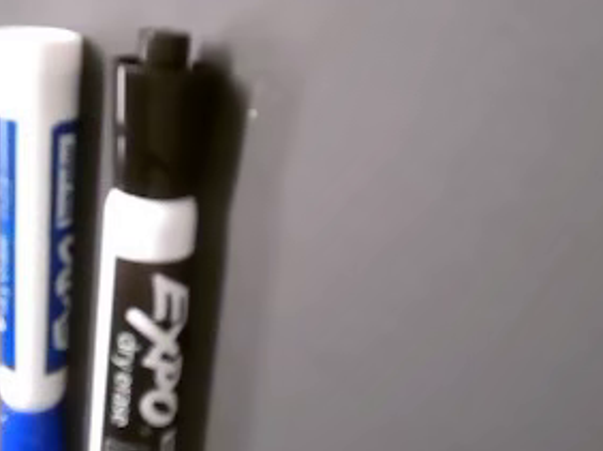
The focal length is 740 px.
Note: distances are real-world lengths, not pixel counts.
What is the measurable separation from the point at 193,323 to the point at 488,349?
6.4 centimetres

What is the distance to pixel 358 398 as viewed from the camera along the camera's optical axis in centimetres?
12.2

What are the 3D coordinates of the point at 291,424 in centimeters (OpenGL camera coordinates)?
(-0.2, -3.6, -13.3)

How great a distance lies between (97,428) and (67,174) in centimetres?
5.7

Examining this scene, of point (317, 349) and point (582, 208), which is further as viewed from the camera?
point (317, 349)

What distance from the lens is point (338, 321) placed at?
0.122 meters

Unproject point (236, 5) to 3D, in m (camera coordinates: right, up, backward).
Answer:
(-0.011, 0.037, -0.125)

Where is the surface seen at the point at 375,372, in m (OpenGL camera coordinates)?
(0.011, -0.023, -0.119)

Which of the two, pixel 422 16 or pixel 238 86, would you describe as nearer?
pixel 422 16

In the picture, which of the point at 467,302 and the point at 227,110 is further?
the point at 227,110

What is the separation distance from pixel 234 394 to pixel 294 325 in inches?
0.97

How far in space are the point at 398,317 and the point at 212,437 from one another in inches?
2.26

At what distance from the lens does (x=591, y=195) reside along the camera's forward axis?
0.093 m

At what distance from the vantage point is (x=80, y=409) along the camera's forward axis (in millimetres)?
188

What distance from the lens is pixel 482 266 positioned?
10.3 centimetres

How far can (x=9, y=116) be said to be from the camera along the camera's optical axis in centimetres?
15.4

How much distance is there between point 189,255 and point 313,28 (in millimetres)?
47

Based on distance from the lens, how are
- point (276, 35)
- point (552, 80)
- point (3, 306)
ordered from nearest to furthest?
point (552, 80), point (276, 35), point (3, 306)

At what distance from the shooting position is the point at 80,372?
184 millimetres

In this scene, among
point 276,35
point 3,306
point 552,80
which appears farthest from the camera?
point 3,306

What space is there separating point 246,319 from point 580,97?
2.70 inches

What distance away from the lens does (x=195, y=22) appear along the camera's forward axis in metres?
0.133

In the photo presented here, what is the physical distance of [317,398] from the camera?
12.8cm
